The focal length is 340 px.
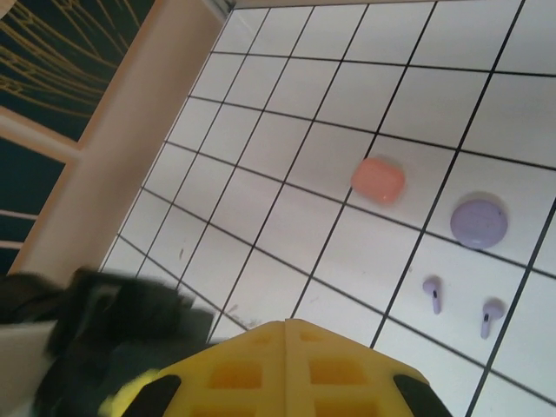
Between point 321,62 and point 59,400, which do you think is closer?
point 59,400

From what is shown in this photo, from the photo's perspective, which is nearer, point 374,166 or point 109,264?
point 374,166

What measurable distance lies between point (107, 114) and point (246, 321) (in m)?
0.464

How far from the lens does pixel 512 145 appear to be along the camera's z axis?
0.354 metres

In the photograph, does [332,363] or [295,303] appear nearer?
[332,363]

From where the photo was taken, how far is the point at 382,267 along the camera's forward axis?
1.259 feet

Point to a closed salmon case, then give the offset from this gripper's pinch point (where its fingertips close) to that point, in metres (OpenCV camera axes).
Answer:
(378, 180), offset (0.114, -0.071, 0.304)

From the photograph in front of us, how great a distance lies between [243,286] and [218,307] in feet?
0.164

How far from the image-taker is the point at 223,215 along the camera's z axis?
1.733 ft

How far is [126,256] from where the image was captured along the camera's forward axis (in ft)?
2.032

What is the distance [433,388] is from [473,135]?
26.8 cm

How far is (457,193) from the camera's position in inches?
14.43

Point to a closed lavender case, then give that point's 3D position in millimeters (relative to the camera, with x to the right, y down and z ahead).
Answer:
(479, 222), at (196, 10, 331)

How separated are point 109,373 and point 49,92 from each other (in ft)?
1.979

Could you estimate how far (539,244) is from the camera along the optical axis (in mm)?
317

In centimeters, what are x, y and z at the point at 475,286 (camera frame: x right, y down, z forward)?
(19.3, 7.2, 33.2)

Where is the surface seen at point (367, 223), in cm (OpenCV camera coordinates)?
(10.6, 1.4, 40.8)

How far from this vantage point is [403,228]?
1.263 ft

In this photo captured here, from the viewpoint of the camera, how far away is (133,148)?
686 mm
